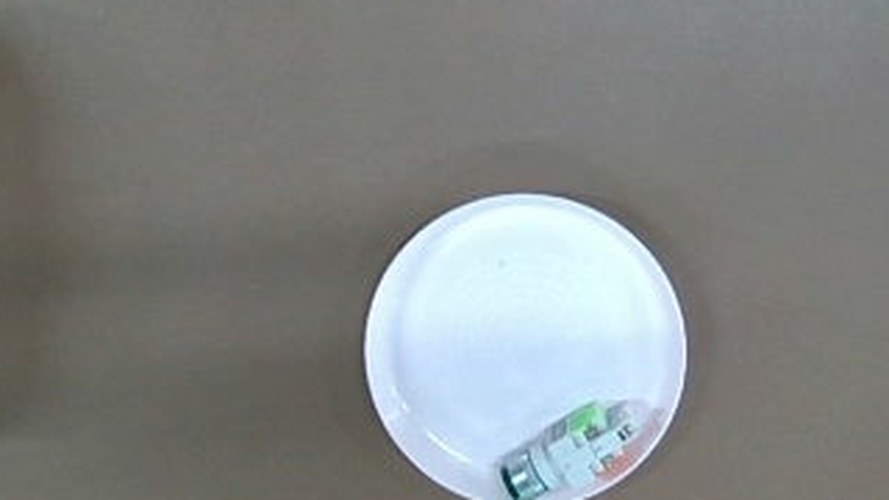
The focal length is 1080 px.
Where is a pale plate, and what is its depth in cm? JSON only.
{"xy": [523, 309], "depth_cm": 62.6}
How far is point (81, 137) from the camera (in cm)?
62.7
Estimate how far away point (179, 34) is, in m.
0.622
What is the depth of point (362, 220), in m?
0.629
